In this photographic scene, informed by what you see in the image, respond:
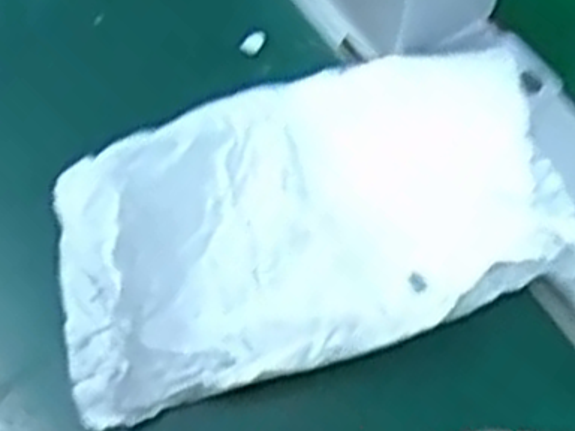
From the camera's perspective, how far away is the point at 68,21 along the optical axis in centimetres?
35.3

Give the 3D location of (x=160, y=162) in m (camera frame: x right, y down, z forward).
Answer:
(-0.034, -0.014, 0.306)

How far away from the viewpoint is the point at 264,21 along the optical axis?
35.4cm

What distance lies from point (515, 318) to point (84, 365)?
0.116 meters

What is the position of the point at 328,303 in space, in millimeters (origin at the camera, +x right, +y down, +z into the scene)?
(11, 23, 309)

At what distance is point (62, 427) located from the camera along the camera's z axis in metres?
0.297

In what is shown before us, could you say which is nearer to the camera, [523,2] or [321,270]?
[321,270]

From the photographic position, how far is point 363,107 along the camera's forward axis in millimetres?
332

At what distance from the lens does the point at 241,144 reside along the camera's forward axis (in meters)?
0.323

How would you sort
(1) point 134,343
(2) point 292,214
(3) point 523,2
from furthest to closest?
(3) point 523,2
(2) point 292,214
(1) point 134,343

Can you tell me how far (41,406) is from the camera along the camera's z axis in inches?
11.77

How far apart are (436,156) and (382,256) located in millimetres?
33

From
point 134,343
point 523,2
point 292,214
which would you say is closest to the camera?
point 134,343

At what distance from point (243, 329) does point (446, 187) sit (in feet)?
0.225

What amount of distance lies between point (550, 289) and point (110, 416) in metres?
0.122

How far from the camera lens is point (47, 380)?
0.987ft

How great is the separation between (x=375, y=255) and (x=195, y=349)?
0.181 feet

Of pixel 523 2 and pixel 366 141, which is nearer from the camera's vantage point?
pixel 366 141

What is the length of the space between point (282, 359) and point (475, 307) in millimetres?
55

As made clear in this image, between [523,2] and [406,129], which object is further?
[523,2]

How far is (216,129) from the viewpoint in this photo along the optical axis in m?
0.320

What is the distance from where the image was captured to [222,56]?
0.348 m

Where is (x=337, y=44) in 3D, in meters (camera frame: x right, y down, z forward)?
(0.015, -0.052, 0.352)
